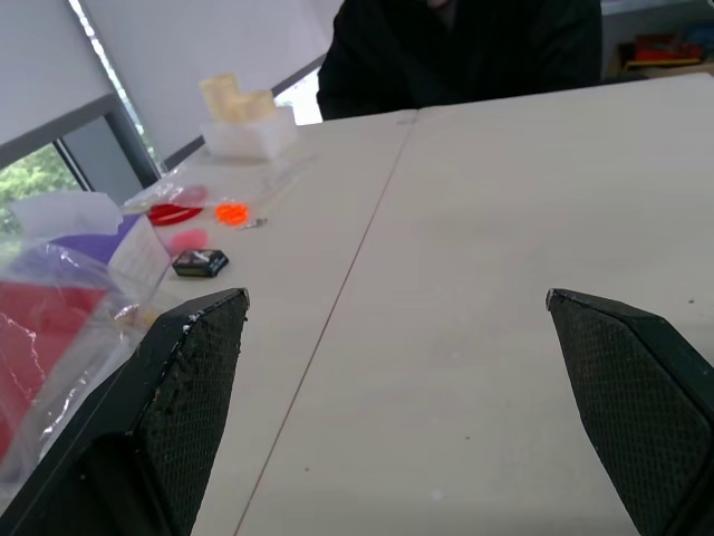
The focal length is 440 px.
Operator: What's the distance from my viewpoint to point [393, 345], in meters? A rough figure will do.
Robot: Approximately 0.29 m
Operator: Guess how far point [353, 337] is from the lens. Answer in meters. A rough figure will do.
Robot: Approximately 0.31 m
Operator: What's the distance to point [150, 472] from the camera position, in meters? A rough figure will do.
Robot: Approximately 0.06 m
